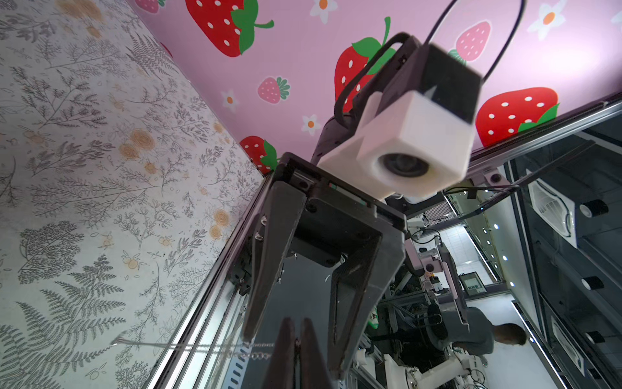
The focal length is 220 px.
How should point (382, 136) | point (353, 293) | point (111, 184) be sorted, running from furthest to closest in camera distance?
point (111, 184) → point (353, 293) → point (382, 136)

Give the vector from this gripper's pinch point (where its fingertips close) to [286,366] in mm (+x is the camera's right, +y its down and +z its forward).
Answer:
(-5, -4, -29)

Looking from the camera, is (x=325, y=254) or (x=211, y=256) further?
(x=211, y=256)

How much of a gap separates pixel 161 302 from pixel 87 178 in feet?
0.66

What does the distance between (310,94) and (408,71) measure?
0.58 m

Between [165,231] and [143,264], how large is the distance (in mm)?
63

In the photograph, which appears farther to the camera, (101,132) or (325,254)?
(101,132)

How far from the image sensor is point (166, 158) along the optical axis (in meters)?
0.44

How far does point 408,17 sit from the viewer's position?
49.3 centimetres

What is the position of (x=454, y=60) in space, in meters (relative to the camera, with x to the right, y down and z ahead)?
(0.058, -0.051, 0.083)

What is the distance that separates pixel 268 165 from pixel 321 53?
1.168 ft

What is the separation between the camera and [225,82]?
629mm

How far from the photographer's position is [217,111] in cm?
67.7

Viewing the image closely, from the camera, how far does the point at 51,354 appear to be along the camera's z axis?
231mm

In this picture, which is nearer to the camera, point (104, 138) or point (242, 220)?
point (104, 138)

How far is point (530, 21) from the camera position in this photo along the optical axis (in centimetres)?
47.2

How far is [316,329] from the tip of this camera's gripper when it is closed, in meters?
0.58

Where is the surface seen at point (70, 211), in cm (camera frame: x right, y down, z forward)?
(-30.8, 1.1, 28.7)

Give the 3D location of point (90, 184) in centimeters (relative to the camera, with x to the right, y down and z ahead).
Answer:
(-31.0, -2.4, 31.7)

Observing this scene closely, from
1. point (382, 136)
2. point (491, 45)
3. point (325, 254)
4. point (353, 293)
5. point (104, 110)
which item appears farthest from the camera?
point (491, 45)

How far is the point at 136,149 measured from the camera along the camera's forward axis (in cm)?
39.4

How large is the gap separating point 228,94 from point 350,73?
35.4 cm

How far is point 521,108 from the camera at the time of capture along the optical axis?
0.56 metres

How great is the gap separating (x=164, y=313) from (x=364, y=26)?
0.68m

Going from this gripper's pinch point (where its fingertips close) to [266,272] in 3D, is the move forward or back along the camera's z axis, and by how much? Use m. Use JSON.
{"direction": "forward", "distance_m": 0.029}

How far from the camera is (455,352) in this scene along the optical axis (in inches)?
32.10

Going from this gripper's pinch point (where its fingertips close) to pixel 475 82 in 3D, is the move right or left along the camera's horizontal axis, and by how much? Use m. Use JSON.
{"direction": "right", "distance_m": 0.065}
